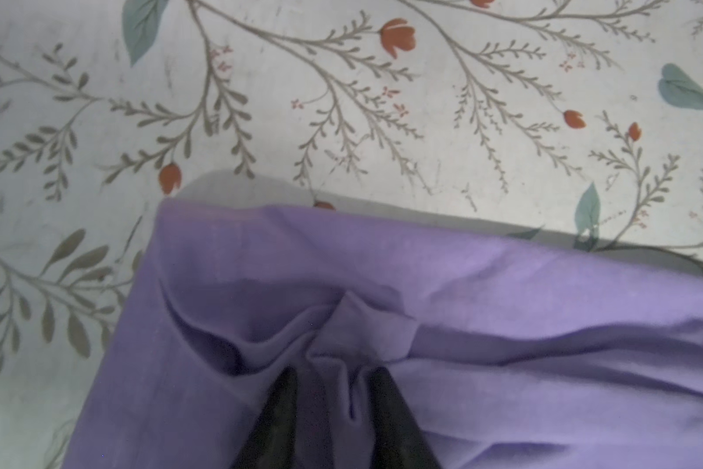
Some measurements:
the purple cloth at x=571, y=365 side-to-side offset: right by 8 cm
